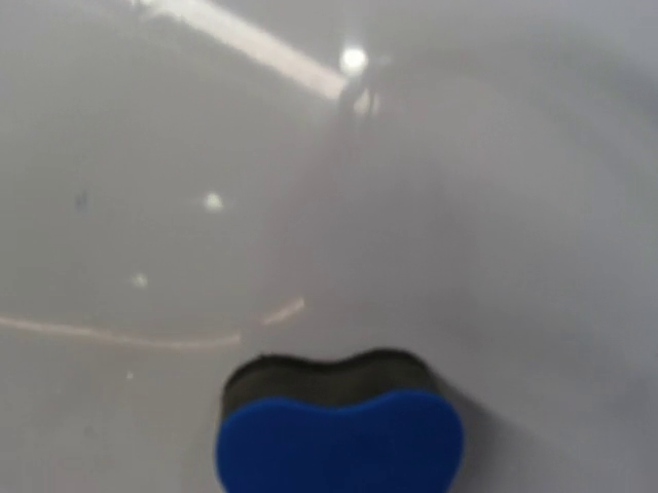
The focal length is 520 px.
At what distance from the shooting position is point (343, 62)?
0.099 metres

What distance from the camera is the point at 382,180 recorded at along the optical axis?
0.325ft

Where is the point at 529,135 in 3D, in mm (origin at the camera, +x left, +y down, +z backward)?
(-41, -22, -100)

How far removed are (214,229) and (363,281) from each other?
3.1cm

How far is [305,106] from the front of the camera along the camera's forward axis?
10.1cm

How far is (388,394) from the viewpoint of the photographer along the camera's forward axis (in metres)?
0.079

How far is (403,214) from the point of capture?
100 millimetres

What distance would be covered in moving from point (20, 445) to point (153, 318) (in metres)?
0.042

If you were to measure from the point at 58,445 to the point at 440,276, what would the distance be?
8.7 cm

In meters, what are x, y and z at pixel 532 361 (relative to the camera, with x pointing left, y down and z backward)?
(-0.043, 0.023, -0.102)

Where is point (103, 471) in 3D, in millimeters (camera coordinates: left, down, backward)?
(46, 47, -100)

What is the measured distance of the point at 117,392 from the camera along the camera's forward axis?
106 mm

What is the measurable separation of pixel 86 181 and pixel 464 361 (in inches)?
3.31

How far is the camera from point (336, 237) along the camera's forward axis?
0.100 meters

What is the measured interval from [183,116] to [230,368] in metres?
0.050

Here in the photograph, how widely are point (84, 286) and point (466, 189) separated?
80 mm

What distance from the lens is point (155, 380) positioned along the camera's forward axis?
4.14 inches

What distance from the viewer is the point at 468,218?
0.326ft
